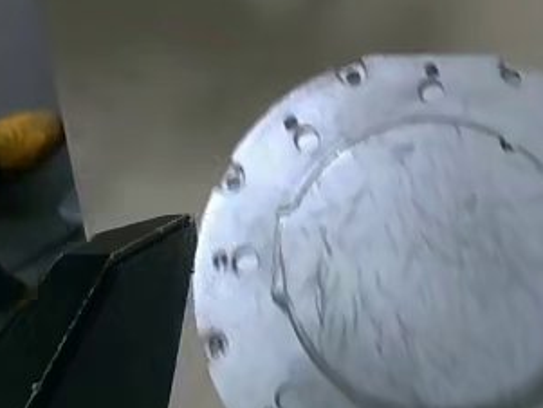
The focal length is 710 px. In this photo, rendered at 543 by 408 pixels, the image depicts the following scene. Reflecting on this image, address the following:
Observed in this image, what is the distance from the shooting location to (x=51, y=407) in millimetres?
65

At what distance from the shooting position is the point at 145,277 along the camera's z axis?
86mm

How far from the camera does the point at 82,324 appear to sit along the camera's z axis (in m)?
0.071

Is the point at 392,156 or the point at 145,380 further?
the point at 392,156

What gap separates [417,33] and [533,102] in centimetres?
7.6

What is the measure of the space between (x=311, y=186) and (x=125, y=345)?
0.203 feet

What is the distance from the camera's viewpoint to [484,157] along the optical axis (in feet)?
0.412

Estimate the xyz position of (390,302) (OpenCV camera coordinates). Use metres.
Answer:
(0.021, 0.017, 0.123)

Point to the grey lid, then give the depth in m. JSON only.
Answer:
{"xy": [437, 282], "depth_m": 0.122}

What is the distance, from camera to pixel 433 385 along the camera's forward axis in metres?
0.118

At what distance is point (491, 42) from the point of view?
0.187m

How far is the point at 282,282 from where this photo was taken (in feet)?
0.425

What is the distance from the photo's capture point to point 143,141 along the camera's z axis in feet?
0.636

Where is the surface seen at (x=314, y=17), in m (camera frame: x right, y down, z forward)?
(0.013, -0.054, 0.201)

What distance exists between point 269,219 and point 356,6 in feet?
0.303

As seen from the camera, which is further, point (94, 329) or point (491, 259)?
point (491, 259)

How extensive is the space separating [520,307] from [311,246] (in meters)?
0.038

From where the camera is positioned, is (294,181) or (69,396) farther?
(294,181)
